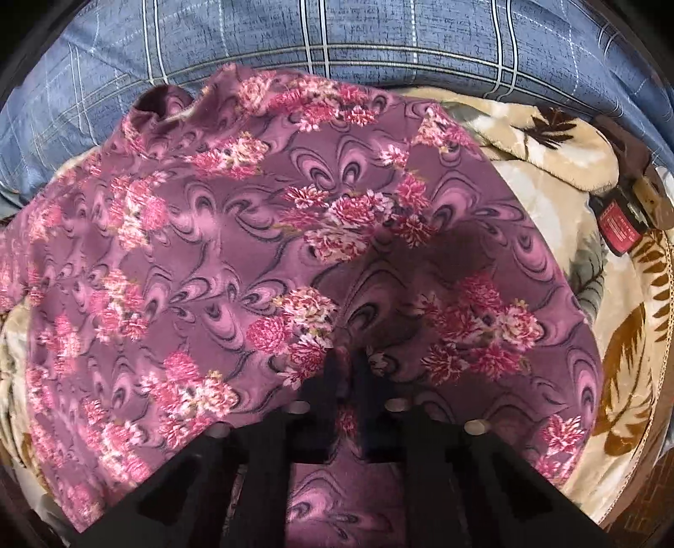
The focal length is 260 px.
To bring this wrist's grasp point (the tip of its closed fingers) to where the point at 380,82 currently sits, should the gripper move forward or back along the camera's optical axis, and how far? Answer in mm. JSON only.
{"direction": "forward", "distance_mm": 31}

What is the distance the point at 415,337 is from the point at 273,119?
15.6 cm

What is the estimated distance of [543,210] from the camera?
5.12 inches

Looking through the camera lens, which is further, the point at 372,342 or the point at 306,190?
the point at 306,190

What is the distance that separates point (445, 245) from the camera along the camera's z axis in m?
0.116

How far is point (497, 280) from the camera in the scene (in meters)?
0.106

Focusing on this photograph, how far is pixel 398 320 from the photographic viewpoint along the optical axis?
0.111 metres

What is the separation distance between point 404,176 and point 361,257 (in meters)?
0.054

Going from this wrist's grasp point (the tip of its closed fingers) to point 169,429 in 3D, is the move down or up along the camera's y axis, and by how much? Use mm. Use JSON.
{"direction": "down", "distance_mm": 39}

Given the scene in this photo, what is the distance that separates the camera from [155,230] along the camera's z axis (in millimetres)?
127

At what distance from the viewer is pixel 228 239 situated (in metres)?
0.125

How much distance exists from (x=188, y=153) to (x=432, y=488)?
0.207m

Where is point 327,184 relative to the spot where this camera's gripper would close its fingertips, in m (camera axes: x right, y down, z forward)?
(-0.009, -0.093, 0.004)

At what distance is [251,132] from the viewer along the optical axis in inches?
5.48

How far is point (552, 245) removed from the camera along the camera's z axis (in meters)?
0.124

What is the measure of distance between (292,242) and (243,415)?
86 millimetres

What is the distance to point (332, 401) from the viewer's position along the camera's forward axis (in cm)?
8.2

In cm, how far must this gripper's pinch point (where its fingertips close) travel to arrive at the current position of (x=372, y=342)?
2.6

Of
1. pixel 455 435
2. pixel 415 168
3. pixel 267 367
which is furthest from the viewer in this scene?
pixel 415 168

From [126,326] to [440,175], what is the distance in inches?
8.14

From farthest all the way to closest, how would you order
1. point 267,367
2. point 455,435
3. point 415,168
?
1. point 415,168
2. point 267,367
3. point 455,435

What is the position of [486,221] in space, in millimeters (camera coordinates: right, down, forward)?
(75, -35, 116)

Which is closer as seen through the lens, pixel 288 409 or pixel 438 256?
pixel 288 409

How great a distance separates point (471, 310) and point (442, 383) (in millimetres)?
35

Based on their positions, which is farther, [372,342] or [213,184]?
[213,184]

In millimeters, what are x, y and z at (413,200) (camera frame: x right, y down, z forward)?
(37, -46, 125)

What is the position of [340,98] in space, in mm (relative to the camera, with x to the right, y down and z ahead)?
(0, -126, 139)
